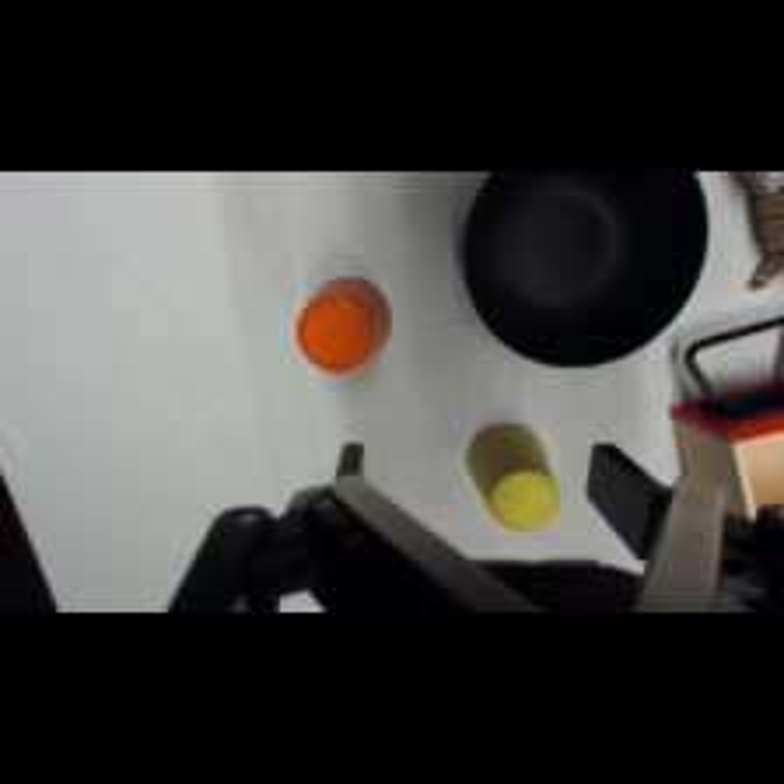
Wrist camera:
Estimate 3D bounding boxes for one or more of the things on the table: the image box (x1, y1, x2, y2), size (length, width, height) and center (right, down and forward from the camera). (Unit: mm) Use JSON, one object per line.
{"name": "orange cup", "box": [298, 276, 392, 374], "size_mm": [67, 64, 84], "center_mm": [-33, -58, 355]}
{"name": "yellow cup", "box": [469, 424, 560, 532], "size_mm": [69, 66, 83], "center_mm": [106, 73, 387]}
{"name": "black bowl", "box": [466, 172, 710, 368], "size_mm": [171, 150, 58], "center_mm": [146, -103, 347]}

